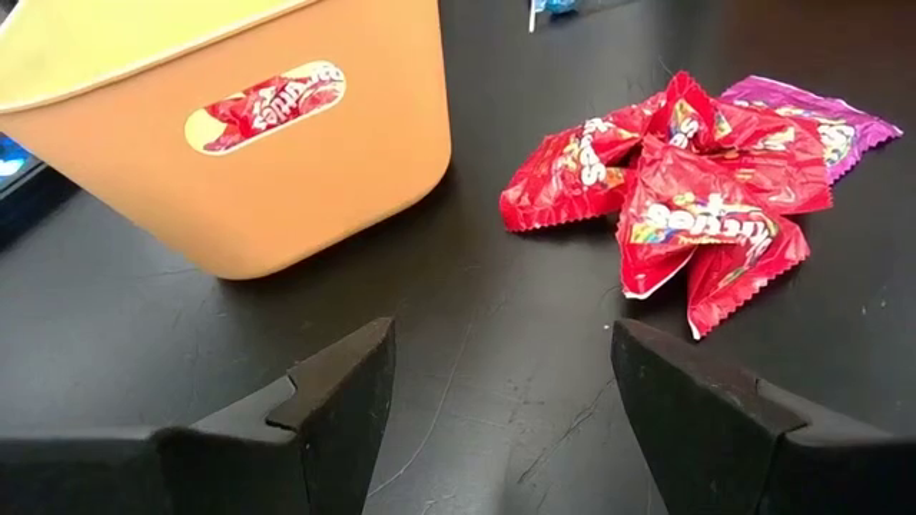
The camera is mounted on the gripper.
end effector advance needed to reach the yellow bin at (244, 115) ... 203 mm
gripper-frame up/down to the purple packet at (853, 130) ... 40 mm up
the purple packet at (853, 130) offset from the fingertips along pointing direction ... 131 mm
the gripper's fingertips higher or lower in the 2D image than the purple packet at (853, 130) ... lower
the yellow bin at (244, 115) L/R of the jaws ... left
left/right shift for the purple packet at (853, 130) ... 176 mm to the right
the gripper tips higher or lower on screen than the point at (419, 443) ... higher
